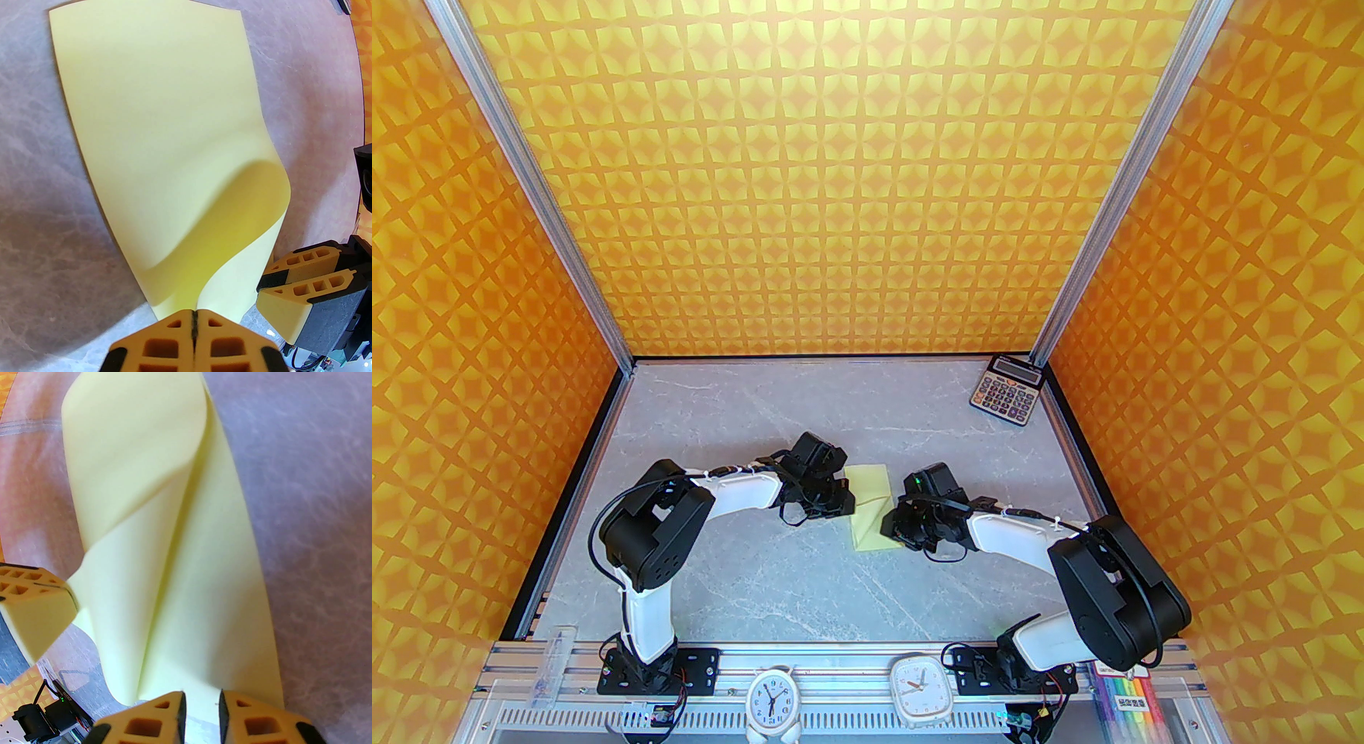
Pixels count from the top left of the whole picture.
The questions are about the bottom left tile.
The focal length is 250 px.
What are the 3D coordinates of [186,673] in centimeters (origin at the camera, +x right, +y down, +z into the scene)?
(0.0, 4.9, 9.5)

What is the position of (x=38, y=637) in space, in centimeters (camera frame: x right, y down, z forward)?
(-7.1, 3.6, 9.5)

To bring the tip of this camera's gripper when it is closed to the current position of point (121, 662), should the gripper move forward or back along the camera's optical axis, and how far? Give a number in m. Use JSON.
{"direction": "forward", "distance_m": 0.031}

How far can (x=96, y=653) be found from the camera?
0.17 m

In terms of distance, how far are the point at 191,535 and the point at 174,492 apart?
0.59 inches

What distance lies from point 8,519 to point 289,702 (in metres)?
0.45

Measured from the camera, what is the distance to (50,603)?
0.333 feet

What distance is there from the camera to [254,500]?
61 millimetres

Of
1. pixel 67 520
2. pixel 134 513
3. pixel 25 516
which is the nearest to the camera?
pixel 134 513

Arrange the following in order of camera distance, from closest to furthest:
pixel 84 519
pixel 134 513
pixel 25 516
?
pixel 134 513 < pixel 84 519 < pixel 25 516

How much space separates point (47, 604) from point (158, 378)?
4.25 inches

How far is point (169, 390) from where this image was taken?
0.07 m

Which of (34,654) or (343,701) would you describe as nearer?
(343,701)

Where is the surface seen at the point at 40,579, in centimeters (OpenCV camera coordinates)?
(-8.0, 1.1, 11.5)

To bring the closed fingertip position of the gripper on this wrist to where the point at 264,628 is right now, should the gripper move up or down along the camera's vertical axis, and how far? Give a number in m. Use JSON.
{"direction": "up", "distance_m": 0.033}

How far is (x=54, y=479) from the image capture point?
0.486 ft

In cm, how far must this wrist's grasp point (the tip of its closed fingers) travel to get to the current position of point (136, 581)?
5.2

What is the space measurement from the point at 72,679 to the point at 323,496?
340 mm

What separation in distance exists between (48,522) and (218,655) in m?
0.17

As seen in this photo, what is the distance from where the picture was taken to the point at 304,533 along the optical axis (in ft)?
0.18

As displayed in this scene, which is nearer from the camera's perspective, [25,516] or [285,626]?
[285,626]

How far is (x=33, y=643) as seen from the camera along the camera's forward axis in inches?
3.63

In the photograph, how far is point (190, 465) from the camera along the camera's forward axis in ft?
0.23

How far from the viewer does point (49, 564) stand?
0.19m

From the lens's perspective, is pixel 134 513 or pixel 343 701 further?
pixel 134 513

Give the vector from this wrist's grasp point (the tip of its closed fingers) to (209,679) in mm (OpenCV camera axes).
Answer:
(3, -6, 0)

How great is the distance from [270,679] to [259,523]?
0.05 metres
